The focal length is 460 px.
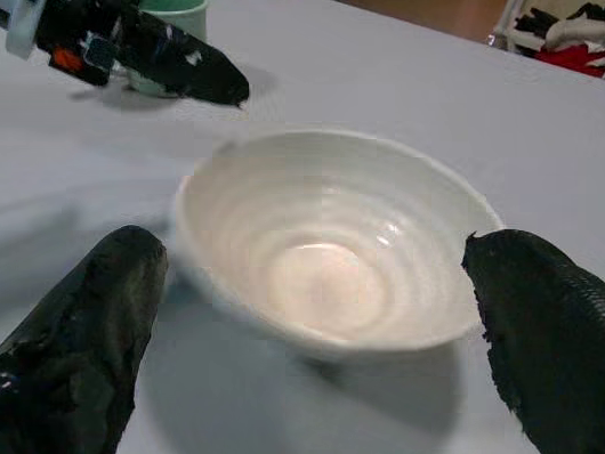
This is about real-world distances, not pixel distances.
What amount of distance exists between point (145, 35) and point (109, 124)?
0.196m

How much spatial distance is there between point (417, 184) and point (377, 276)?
55 millimetres

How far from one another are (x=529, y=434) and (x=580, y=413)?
17 mm

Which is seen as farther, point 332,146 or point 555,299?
point 332,146

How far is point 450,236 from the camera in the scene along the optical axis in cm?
24.4

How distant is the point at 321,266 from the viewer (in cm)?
26.0

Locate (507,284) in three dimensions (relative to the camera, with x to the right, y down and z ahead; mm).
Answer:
(37, 10, 87)

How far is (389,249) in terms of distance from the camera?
261 mm

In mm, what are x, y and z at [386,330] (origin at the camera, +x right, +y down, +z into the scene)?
(40, 50, 227)

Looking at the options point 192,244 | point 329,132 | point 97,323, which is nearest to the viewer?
point 97,323

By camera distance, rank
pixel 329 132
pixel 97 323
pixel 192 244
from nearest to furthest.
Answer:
pixel 97 323
pixel 192 244
pixel 329 132

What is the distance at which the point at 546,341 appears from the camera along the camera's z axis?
76 millimetres

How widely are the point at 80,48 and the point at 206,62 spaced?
0.056 metres

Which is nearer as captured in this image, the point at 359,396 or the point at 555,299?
the point at 555,299

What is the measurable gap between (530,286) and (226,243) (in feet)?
0.569

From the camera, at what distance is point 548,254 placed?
8.0cm

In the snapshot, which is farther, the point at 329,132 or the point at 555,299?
the point at 329,132

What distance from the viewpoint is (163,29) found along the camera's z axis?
207mm

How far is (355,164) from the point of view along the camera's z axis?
0.269m

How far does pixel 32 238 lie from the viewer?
0.281 m

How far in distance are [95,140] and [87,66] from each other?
0.171 m

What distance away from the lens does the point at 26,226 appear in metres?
0.288

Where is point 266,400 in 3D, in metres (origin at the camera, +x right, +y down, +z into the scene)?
(-0.017, 0.082, 0.221)
